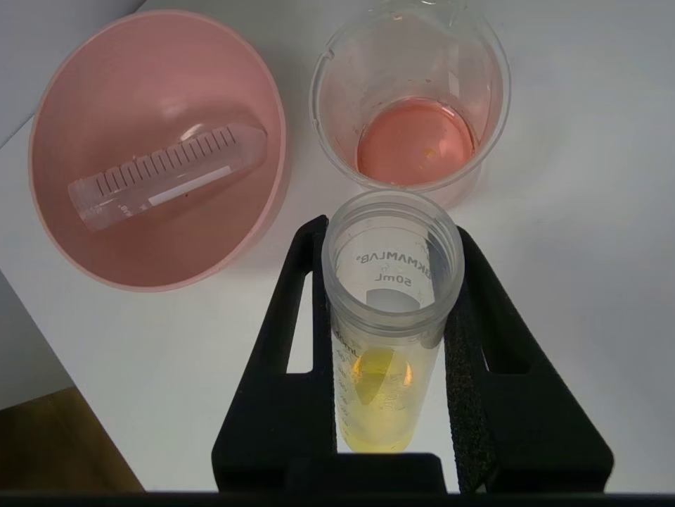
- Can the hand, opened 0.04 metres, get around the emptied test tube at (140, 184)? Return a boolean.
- true
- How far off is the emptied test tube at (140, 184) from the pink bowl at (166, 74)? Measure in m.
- 0.074 metres or so.
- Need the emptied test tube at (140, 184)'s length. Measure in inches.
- Around 4.5 inches long.
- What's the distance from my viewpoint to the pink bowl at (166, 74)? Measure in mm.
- 278 millimetres, roughly.
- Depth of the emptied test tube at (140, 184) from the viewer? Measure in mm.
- About 257 millimetres from the camera.
